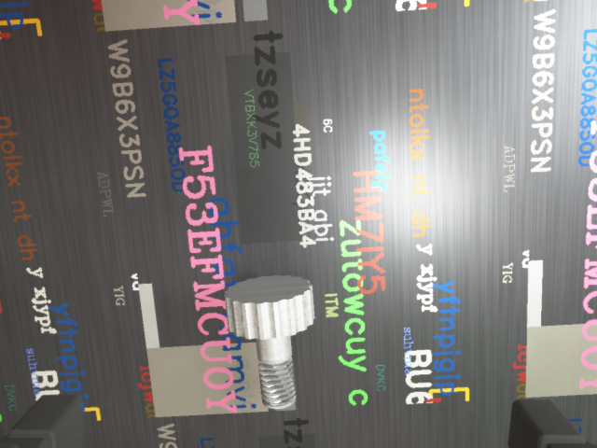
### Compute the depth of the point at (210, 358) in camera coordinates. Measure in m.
~0.256 metres

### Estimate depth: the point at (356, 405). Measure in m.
~0.260 metres

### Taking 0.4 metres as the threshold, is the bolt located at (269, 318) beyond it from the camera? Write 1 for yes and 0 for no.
0

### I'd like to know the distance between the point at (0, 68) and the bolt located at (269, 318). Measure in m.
~0.161 metres

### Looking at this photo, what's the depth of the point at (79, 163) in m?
~0.238 metres

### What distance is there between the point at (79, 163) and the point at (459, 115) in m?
~0.172 metres

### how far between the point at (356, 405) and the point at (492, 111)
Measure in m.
~0.154 metres

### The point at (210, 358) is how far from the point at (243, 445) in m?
~0.050 metres

